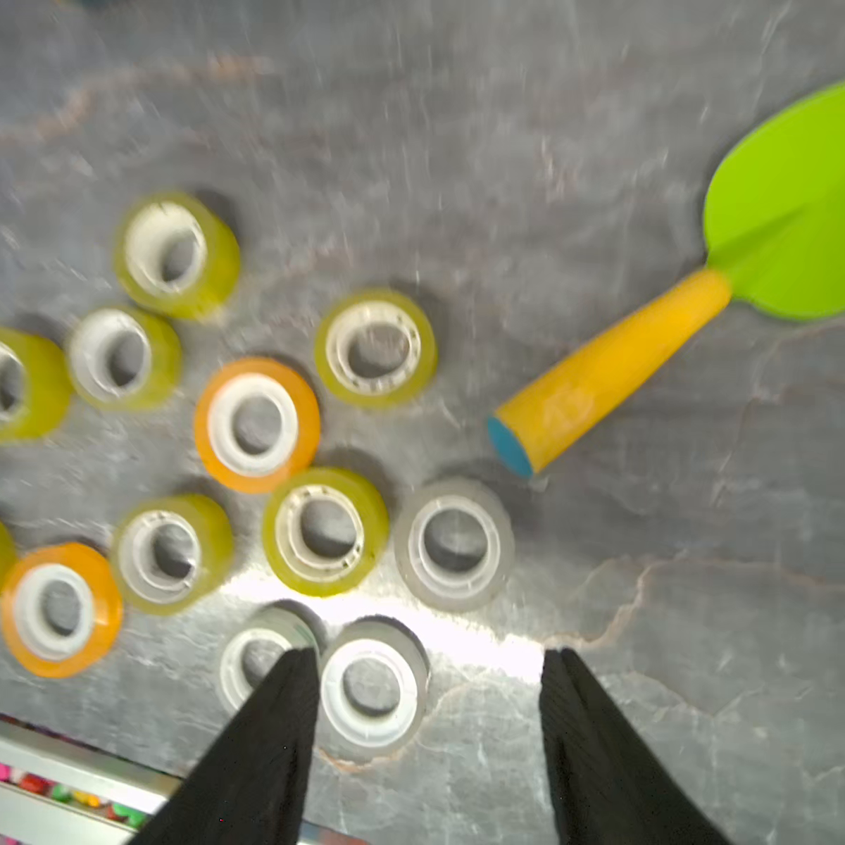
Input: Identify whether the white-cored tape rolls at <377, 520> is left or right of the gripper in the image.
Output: Confirmed: left.
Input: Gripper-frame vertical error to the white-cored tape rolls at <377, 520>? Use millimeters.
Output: You'd move 36 millimeters down.
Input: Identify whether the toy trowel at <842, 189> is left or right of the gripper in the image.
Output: Confirmed: right.
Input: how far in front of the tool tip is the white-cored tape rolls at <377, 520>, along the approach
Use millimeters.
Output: Still 92 millimeters.
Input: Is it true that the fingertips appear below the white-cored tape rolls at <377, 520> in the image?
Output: Yes.
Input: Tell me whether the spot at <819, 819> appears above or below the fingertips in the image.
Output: The spot at <819, 819> appears below the fingertips in the image.
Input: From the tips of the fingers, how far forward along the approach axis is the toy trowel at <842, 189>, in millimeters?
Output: Looks like 136 millimeters.
